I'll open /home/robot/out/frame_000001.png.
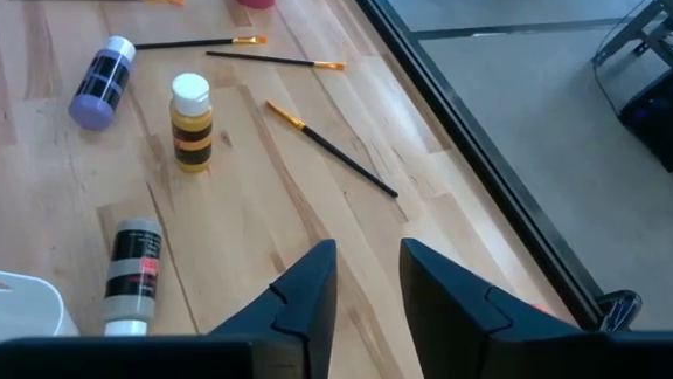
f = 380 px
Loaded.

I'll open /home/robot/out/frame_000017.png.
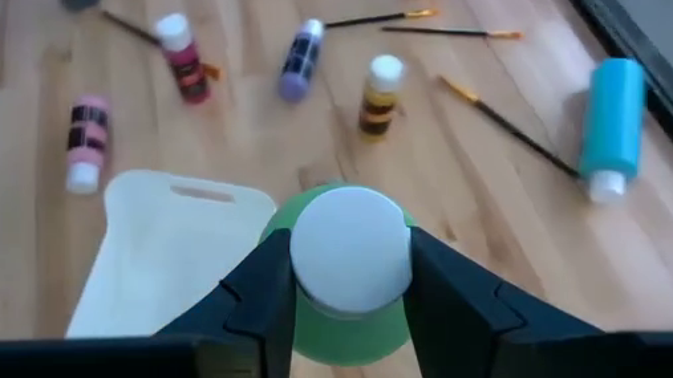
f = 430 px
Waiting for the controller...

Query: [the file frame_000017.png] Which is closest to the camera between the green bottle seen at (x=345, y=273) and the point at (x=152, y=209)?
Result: That would be the green bottle seen at (x=345, y=273).
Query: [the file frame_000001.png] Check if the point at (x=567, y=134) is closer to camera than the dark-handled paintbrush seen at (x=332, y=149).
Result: No.
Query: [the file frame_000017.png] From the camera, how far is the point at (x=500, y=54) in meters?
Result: Roughly 0.52 meters.
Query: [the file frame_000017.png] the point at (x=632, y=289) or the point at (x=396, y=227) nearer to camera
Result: The point at (x=396, y=227) is in front.
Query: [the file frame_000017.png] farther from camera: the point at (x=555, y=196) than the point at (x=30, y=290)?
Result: Yes.
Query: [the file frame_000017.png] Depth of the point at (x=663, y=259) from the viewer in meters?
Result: 0.42 meters.
